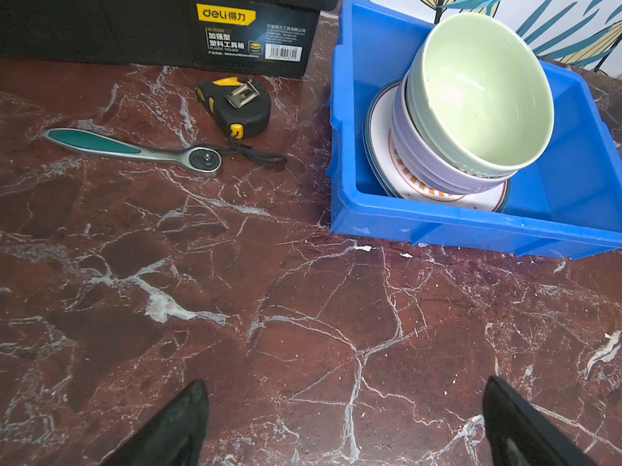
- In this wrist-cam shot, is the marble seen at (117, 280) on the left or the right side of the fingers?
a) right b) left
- b)
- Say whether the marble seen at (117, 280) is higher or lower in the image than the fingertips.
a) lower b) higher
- b)
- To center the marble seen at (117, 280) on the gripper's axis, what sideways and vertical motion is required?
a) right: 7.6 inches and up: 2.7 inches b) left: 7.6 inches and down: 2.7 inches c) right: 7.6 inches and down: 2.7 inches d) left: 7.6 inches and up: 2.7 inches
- b)
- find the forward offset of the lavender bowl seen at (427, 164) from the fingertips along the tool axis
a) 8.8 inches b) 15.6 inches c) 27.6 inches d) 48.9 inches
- a)
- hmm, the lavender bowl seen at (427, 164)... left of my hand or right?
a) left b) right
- b)
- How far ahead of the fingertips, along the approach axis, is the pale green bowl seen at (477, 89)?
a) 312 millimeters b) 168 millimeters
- a)
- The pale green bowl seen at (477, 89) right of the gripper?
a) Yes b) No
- a)
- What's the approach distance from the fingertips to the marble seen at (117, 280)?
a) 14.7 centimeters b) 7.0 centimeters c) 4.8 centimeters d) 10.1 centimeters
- a)
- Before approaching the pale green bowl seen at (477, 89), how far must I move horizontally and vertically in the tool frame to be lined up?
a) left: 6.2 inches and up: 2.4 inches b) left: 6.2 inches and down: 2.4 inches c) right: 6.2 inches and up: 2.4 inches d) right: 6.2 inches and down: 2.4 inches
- c)
